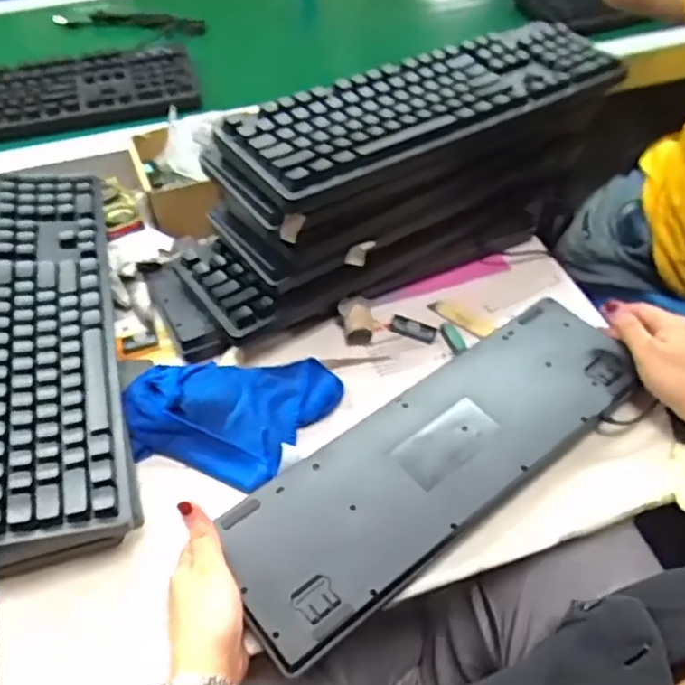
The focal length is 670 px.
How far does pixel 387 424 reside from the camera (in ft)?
1.992

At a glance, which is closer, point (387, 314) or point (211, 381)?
point (211, 381)

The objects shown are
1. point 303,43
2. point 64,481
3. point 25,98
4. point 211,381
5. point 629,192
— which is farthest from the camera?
point 303,43

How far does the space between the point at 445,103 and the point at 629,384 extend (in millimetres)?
322

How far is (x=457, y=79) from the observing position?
0.681m

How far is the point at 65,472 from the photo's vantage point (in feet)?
1.677

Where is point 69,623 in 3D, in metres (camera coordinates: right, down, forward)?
(-0.219, 0.224, 0.538)

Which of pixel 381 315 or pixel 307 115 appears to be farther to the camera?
pixel 381 315

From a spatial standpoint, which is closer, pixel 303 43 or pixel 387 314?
pixel 387 314

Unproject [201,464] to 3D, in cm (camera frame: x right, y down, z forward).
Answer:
(-12.8, 11.2, 61.4)

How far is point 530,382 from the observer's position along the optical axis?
643 mm

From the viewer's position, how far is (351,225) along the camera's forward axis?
2.088ft

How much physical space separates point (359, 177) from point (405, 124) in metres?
0.082

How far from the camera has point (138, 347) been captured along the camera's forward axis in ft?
2.287

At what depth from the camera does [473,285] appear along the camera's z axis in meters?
0.766

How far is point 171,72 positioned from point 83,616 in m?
0.690

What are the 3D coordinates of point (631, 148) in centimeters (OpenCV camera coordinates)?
(46.6, -31.3, 108.9)

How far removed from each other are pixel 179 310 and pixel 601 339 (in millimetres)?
431

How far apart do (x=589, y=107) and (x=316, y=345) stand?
44.7 centimetres

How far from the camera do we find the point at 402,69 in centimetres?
67.7

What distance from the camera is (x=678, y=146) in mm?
1046

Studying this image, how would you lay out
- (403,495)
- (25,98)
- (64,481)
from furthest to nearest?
(25,98), (403,495), (64,481)

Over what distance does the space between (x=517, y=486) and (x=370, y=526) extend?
0.132 m
